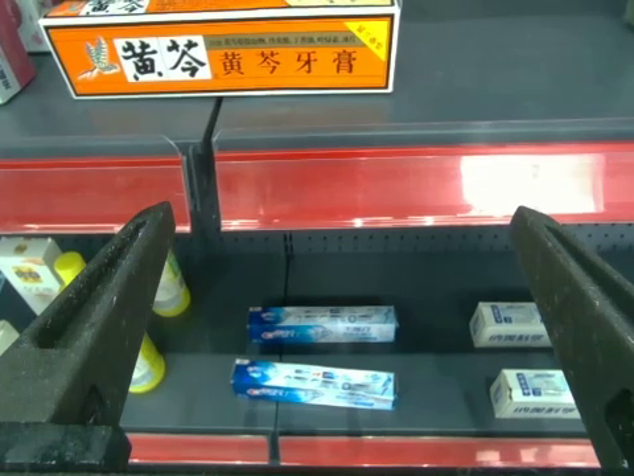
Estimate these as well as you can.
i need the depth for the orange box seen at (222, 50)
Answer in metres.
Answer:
0.232 m
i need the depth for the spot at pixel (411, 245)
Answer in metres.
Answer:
0.711 m
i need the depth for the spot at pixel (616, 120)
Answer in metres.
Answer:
0.221 m
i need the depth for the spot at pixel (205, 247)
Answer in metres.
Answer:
0.697 m
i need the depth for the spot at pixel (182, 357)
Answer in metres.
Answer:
0.587 m
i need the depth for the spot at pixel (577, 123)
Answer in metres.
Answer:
0.221 m
